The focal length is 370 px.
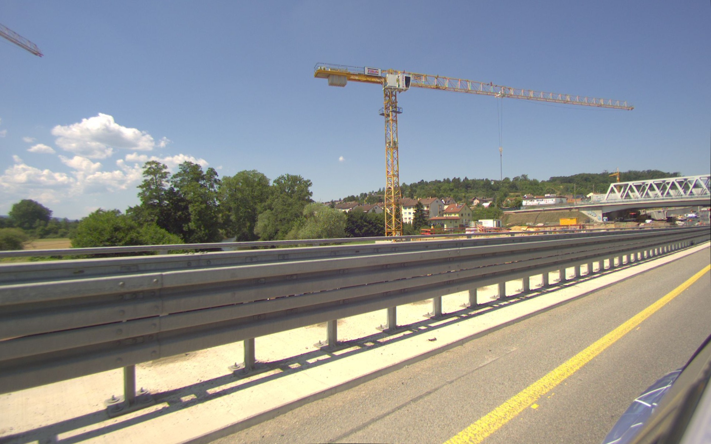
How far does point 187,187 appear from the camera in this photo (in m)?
64.5

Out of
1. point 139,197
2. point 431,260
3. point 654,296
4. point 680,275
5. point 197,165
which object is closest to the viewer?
point 431,260

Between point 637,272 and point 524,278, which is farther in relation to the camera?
point 637,272

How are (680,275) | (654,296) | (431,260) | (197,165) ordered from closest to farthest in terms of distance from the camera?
(431,260), (654,296), (680,275), (197,165)

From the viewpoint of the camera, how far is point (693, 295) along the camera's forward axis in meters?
7.29

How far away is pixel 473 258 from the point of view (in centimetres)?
564

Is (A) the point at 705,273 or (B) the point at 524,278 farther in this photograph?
(A) the point at 705,273

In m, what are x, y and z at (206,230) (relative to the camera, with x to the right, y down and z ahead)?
(-25.43, 2.11, 64.57)

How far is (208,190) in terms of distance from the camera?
222 ft

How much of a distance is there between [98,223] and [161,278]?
894 cm

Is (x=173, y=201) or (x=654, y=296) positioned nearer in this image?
(x=654, y=296)

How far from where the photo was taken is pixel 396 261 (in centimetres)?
454

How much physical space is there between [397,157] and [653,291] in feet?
182

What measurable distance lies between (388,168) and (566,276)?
54.4m

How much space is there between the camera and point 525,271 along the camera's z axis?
266 inches

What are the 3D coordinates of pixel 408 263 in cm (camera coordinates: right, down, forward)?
(74, 56, 471)

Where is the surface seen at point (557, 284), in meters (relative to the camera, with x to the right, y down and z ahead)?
(4.54, 1.41, 8.08)

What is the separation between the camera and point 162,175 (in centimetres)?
6486

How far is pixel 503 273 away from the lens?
622cm

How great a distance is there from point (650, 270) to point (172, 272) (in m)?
31.4

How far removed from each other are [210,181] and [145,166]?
442 inches

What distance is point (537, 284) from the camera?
8.04 m

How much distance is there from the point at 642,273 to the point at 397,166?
52.9 metres
